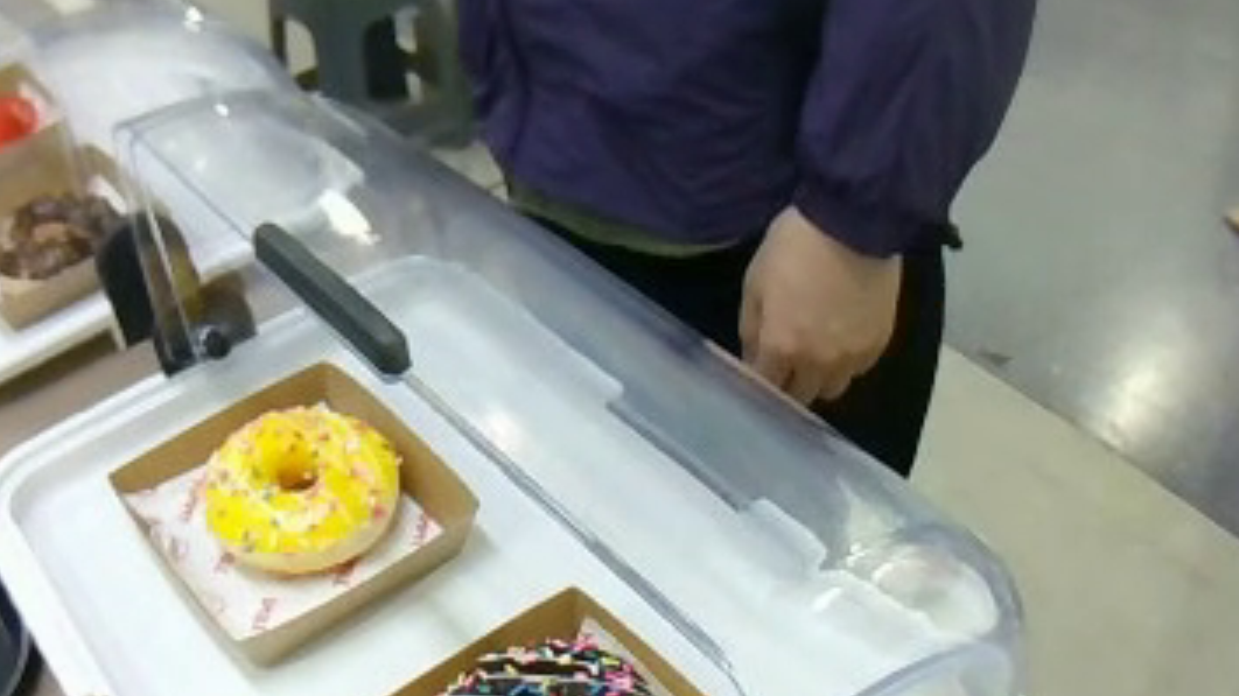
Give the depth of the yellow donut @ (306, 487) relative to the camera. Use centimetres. About 60.4 cm.
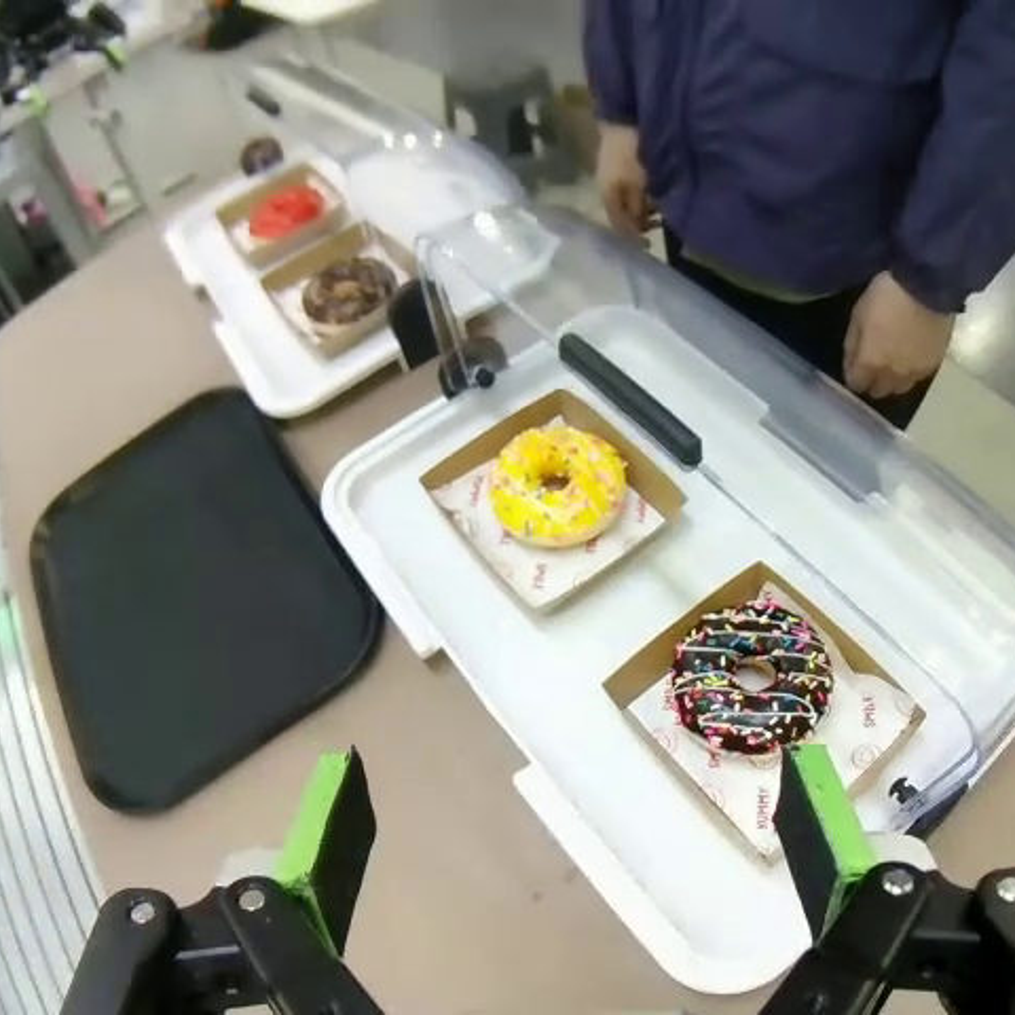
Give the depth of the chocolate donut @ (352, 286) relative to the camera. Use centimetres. About 66.6 cm.
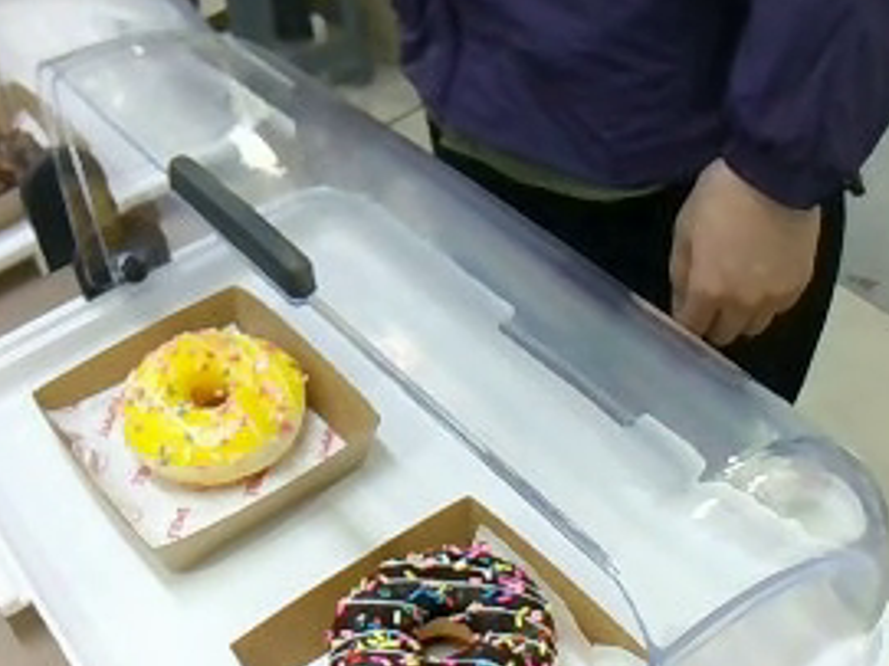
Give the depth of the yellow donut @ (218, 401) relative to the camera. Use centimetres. About 60.3 cm.
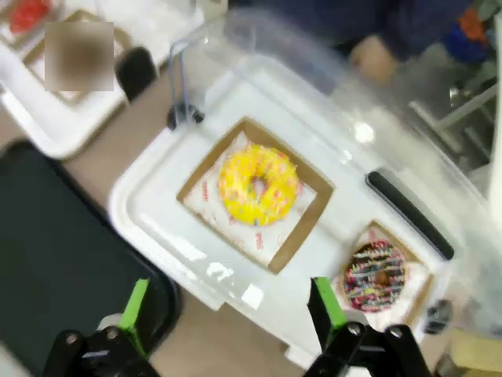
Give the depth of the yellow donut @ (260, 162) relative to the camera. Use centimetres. About 32.3 cm.
